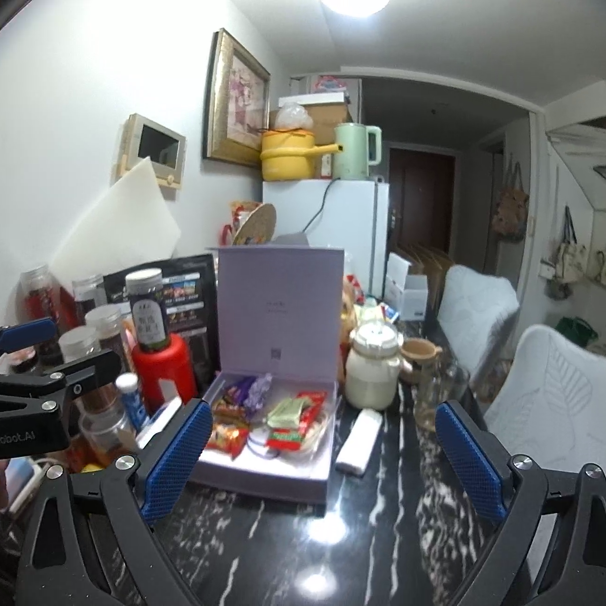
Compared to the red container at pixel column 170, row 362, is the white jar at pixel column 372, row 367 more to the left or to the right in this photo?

right

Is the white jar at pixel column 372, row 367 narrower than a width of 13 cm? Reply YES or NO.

YES

